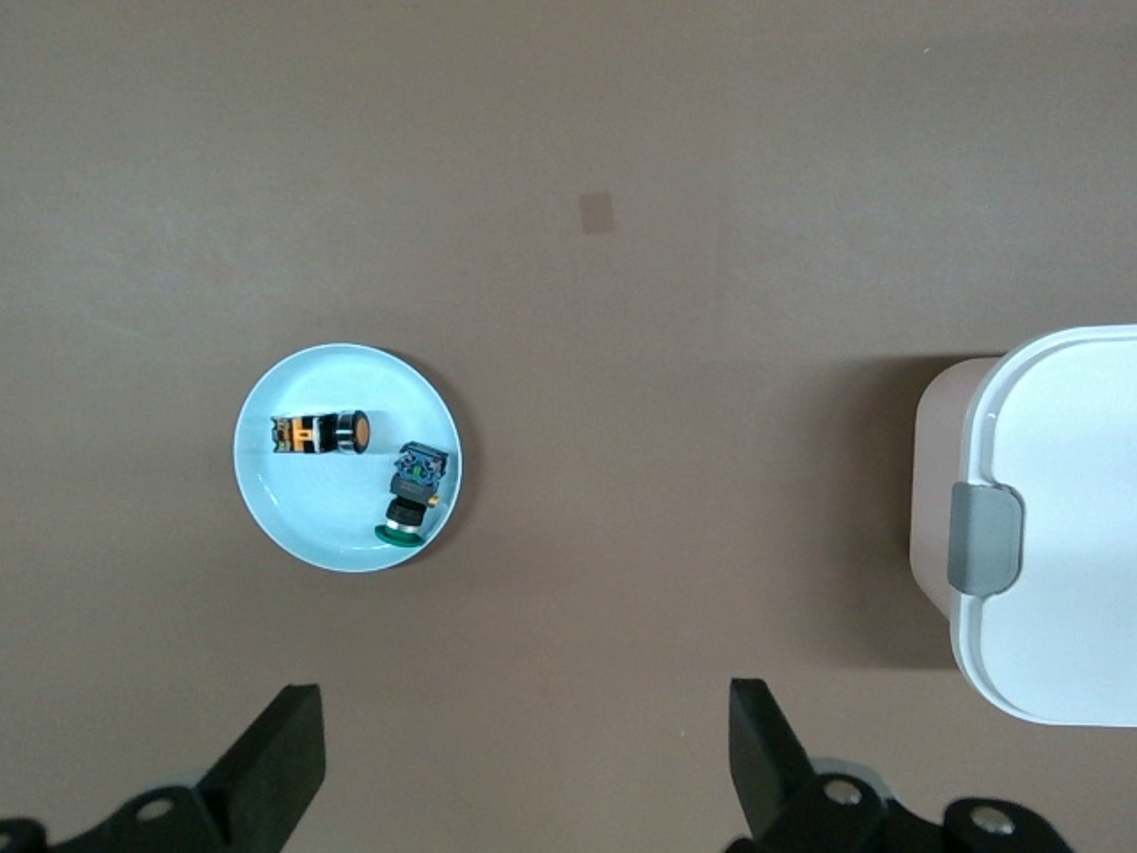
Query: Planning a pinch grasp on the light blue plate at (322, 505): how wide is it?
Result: The light blue plate at (322, 505): about 7.2 inches.
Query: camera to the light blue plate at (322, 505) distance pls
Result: Estimated at 22.4 inches.
